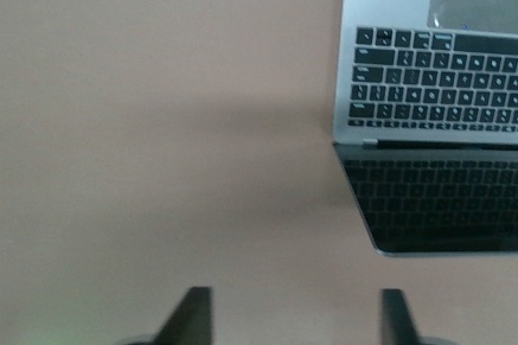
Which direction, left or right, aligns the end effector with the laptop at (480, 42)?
right
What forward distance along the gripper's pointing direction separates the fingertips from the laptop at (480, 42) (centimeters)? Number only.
31.1
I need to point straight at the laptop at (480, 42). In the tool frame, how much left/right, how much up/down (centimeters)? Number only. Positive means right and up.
(16.7, 13.1)
